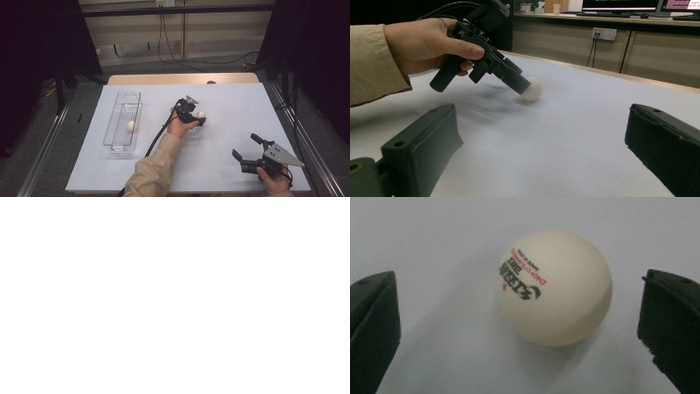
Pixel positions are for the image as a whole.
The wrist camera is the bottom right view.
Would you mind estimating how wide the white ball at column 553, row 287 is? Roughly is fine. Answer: Approx. 0.04 m
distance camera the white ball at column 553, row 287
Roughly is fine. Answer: Approx. 0.09 m
